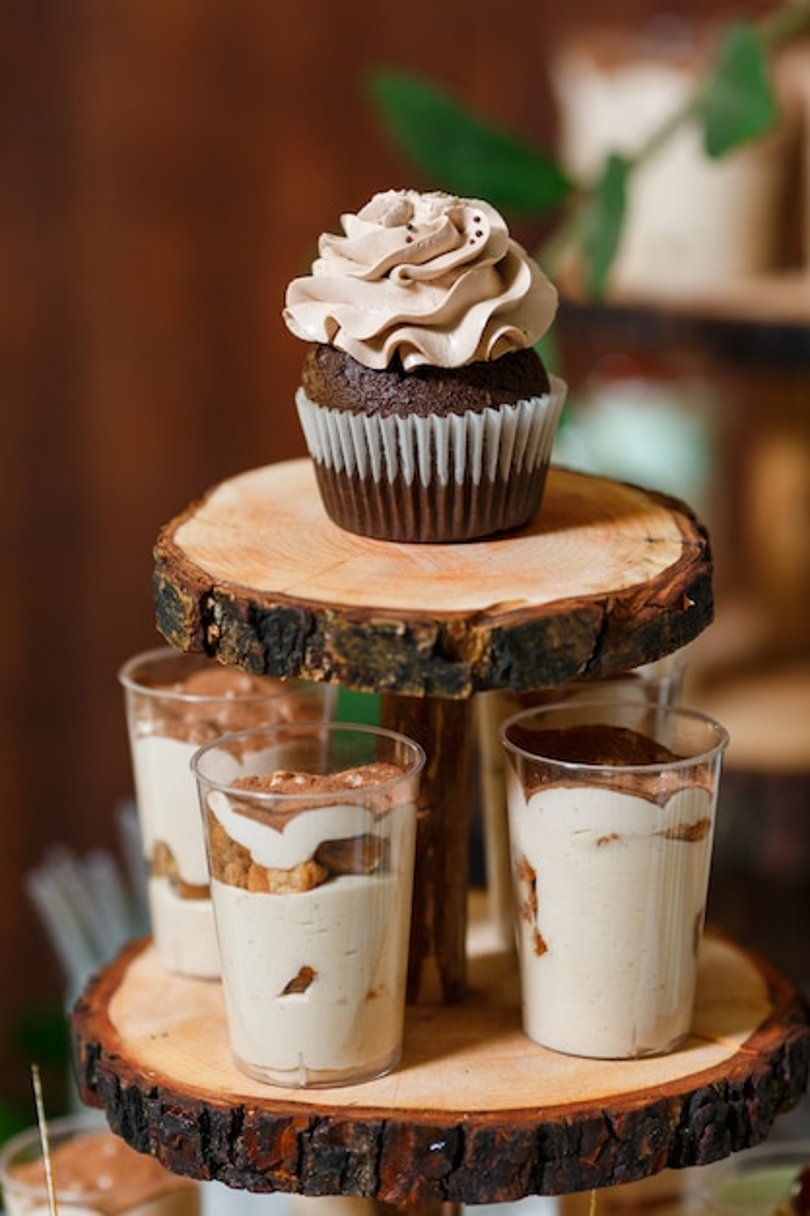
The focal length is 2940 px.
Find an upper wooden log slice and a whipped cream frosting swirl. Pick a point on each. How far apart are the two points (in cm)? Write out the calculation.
Upper wooden log slice: pixel (432, 595), depth: about 74.0 cm
Whipped cream frosting swirl: pixel (422, 284), depth: about 76.1 cm
Difference across the image: about 8.1 cm
Depth difference = 76.1 - 74.0 = 2.1 cm
Total distance = sqrt(difference across the image^2 + depth difference^2) = sqrt(8.1^2 + 2.1^2) = 8.4 cm
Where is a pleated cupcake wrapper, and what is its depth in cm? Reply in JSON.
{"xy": [434, 441], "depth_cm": 76.2}
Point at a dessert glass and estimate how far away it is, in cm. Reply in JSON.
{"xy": [313, 894], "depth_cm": 74.0}
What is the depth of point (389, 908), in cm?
75.6
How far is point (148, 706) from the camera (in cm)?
83.7
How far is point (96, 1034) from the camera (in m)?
0.804
